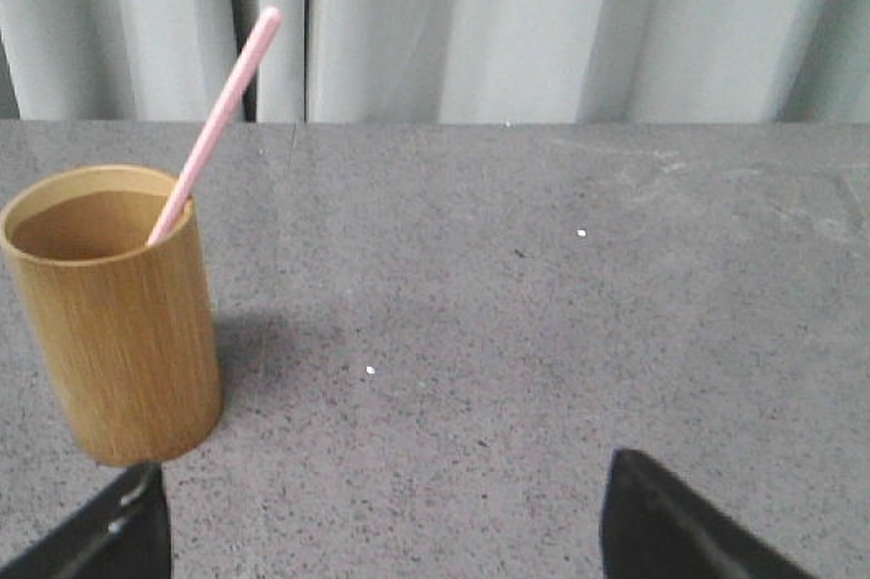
1. Which gripper side, left or right, should face the chopstick located at (x=217, y=117) for a sideways push, as the camera sees it? Return JSON.
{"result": "left"}
2. Suppose two grippers wait at opposite side edges of the image. Which one, left or right, has the longer reach to the cylinder located at (x=115, y=316)? Return JSON.
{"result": "right"}
3. If this photo were flipped top-to-bottom, on which side of centre would the chopstick located at (x=217, y=117) be: right or left? Return JSON.
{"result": "left"}
4. In a y-up frame laid over the photo, is the y component of the offset vector from the cylinder located at (x=115, y=316) toward the chopstick located at (x=217, y=117) positive or negative? Return JSON.
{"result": "positive"}
